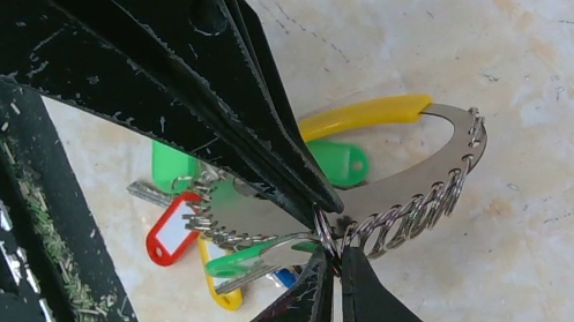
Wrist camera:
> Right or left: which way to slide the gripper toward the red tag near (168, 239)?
Left
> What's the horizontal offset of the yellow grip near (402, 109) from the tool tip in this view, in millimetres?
Right 29 mm
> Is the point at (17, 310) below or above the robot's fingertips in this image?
Below
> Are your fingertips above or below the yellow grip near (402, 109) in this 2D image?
Below
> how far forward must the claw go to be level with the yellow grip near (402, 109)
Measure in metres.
0.102 m
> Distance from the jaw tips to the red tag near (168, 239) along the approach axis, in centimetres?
5.8 cm
